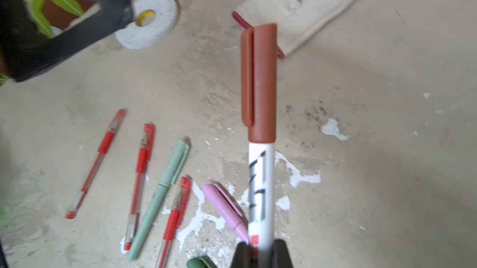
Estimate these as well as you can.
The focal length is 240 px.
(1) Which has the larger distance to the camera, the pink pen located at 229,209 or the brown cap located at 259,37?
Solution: The pink pen
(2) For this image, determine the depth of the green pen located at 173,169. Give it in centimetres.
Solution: 29.2 cm
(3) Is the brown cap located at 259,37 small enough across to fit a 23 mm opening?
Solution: Yes
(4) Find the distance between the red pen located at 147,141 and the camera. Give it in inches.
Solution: 12.7 in
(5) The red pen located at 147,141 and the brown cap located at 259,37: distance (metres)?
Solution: 0.287 m
